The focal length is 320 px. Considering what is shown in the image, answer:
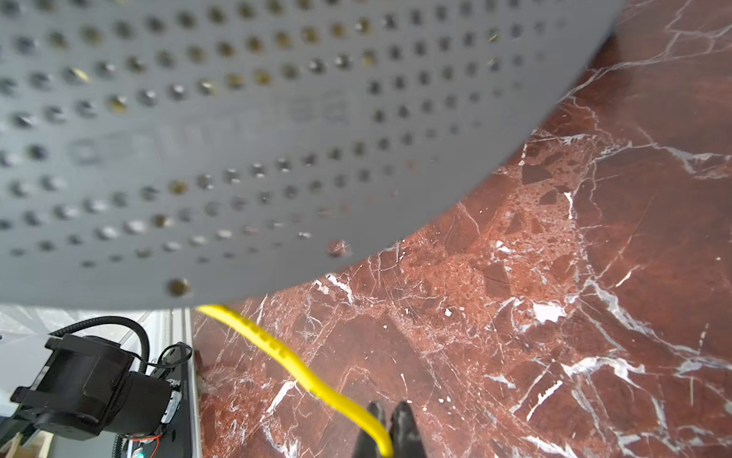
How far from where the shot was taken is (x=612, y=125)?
273 mm

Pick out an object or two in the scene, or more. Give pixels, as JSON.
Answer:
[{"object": "cable", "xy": [286, 360]}, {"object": "spool", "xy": [236, 95]}]

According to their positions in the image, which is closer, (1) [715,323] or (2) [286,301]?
(1) [715,323]

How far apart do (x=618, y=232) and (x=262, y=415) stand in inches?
14.28

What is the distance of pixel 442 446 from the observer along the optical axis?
8.61 inches

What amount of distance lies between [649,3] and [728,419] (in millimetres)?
379

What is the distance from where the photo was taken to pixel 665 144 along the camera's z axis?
23.7 cm

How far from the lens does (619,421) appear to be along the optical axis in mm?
171

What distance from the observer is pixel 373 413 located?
90mm

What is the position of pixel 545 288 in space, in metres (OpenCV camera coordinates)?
(0.136, 0.042, 0.234)

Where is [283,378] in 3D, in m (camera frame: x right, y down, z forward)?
(-0.089, 0.152, 0.350)

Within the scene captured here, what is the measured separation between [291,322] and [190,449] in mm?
172

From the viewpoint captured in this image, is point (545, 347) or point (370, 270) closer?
point (545, 347)

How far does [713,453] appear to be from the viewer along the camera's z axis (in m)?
0.145

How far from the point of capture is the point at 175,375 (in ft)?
1.534

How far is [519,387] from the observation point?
209mm

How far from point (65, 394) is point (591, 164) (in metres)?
0.540

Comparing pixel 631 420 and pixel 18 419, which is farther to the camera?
pixel 18 419
